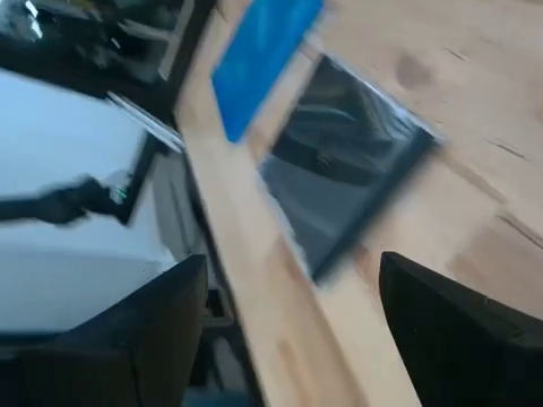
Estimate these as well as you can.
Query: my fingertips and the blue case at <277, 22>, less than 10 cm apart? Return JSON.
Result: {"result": false}
